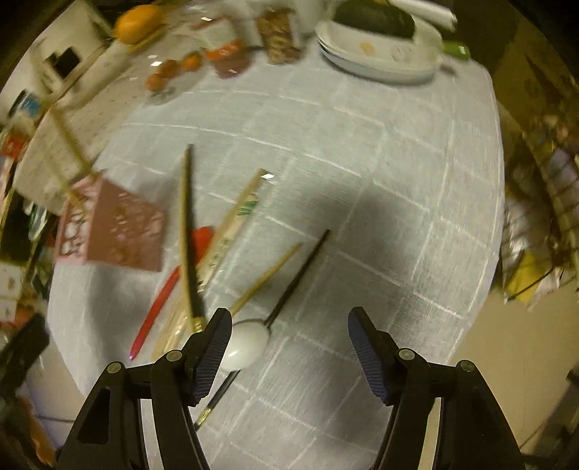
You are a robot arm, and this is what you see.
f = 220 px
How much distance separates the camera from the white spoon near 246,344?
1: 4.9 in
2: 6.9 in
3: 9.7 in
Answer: 2: 6.9 in
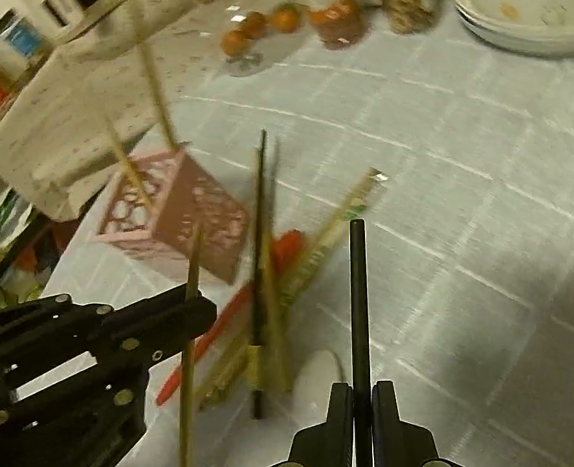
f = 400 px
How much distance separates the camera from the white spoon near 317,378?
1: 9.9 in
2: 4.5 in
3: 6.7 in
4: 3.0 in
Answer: 1: 9.9 in
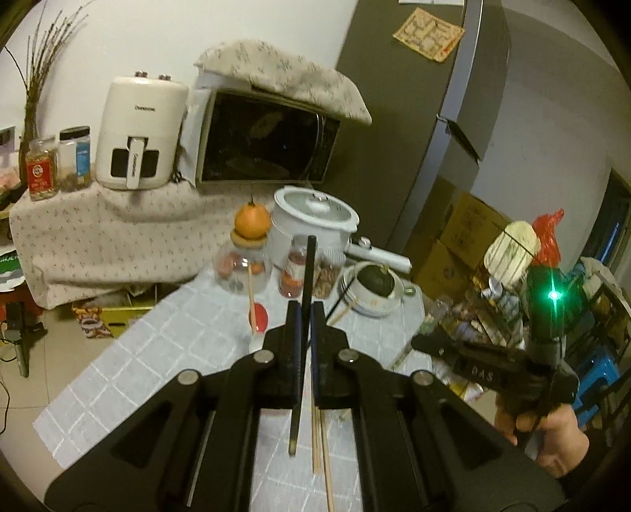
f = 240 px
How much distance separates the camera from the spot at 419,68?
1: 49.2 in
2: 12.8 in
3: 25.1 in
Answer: 3: 25.1 in
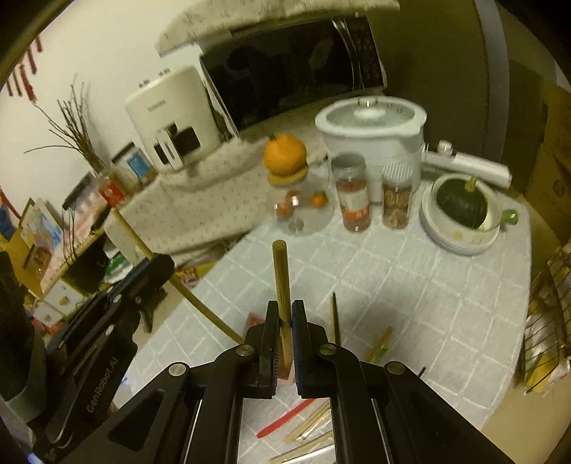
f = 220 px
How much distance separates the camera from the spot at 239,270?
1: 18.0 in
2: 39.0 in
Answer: 1: 18.0 in
